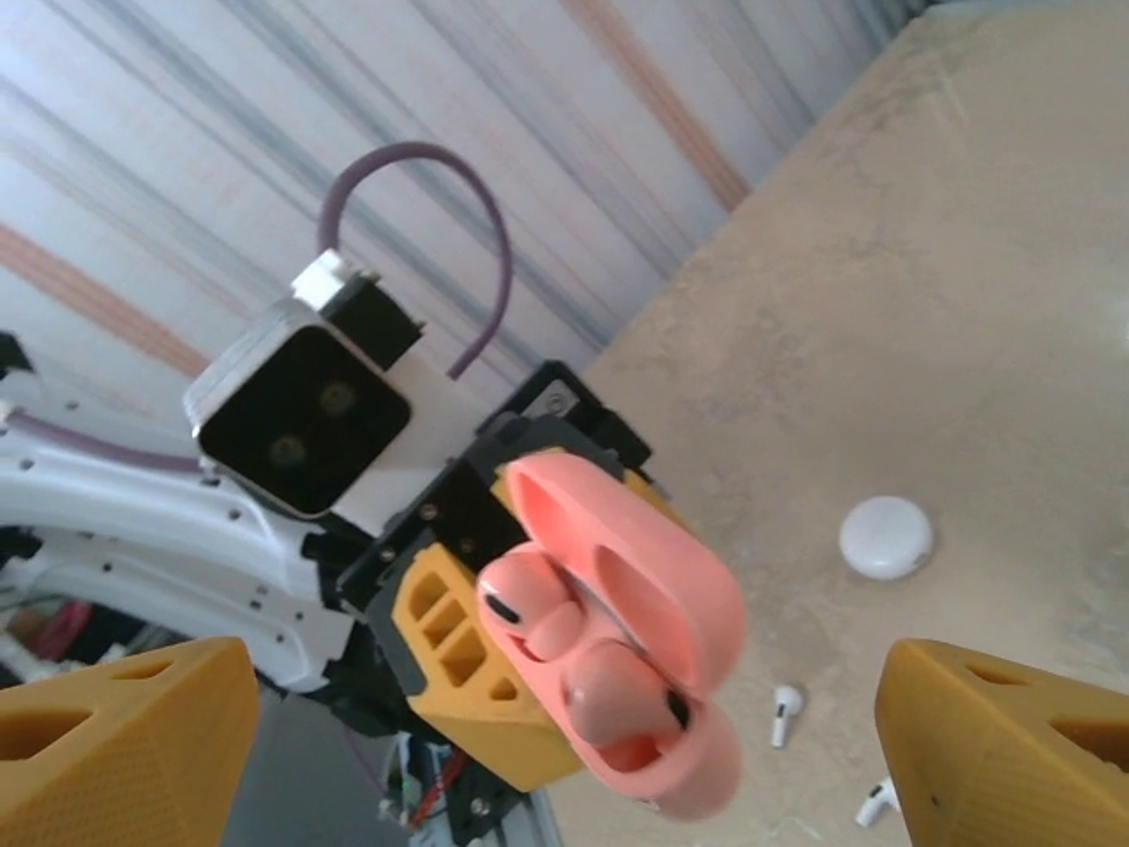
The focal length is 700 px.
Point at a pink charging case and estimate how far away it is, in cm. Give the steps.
Location: (644, 607)
Opposite edges: (508, 468), (739, 777)
Apparent span = sqrt((739 - 508)^2 + (777 - 468)^2) = 386 px
Actual span ≈ 6.8 cm
Depth = focal length * actual span / apparent span = 700 * 6.8 / 386 = 12.3 cm
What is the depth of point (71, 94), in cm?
58.7
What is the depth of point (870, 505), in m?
0.403
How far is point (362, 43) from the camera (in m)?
0.630
